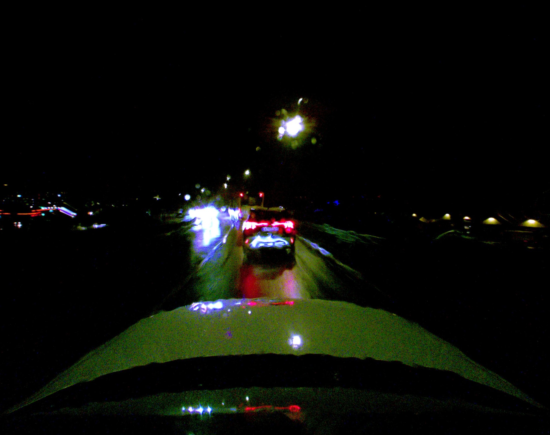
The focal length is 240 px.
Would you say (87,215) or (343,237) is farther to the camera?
(87,215)

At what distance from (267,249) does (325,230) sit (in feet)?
11.8

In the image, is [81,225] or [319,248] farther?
[81,225]

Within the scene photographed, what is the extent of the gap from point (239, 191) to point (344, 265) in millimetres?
17177

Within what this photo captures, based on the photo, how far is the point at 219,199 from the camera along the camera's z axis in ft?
247

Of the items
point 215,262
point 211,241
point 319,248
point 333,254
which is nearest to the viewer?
point 215,262

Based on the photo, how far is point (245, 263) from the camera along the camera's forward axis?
7150 mm

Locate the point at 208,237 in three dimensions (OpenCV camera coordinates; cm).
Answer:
(-362, 106, 1307)

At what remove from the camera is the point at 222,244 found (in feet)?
33.3

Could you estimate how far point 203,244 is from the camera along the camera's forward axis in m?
10.3

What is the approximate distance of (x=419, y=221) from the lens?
887 centimetres

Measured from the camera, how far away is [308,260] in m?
7.04

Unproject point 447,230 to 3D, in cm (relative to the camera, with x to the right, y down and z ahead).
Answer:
(523, 37, 755)

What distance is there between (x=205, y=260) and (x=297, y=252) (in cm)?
272

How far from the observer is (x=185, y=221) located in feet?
77.7

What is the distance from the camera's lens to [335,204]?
5827cm

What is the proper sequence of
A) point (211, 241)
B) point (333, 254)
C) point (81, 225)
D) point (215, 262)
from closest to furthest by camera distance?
point (215, 262)
point (333, 254)
point (211, 241)
point (81, 225)

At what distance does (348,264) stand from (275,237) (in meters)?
2.13

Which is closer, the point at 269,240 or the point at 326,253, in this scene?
the point at 269,240

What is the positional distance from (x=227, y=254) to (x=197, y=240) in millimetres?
4320

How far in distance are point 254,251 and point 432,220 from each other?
19.4ft

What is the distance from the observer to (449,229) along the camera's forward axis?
7532mm

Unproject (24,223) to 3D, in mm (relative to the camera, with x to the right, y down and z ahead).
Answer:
(-9592, 218, 8935)
